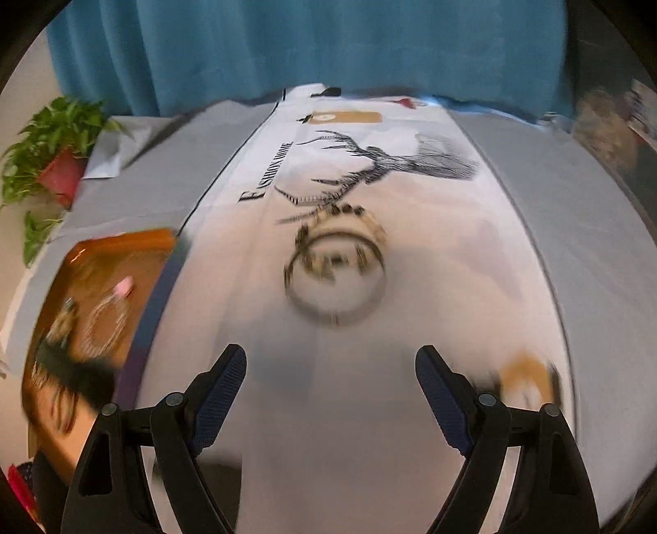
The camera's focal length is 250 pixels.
Roughly how far is the spot at column 242, row 169 from the spot at column 426, row 183 in the actual scene?
Answer:
approximately 202 millimetres
In terms of distance to the camera, which is greater: the white runner at column 431, row 255 or the spot at column 214, row 353?
Answer:
the white runner at column 431, row 255
What's the length of the vector from the spot at column 337, row 128 to the white runner at column 431, row 255?
Answer:
approximately 240 millimetres
Estimate how far from the lens the spot at column 337, row 128 is.
Answer:
approximately 302 millimetres
Which object, the spot at column 428, row 426 or the spot at column 321, row 174, has more distance to the camera?
Answer:
the spot at column 321, row 174
Given the spot at column 426, row 183 and the spot at column 145, row 403, return the one farther from the camera.
Answer:
the spot at column 426, row 183
Depth to the spot at column 242, row 169, please.
Answer:
approximately 263 millimetres
how far is the spot at column 145, row 403 from the spot at column 214, row 353 in real life
Answer:
approximately 66 millimetres
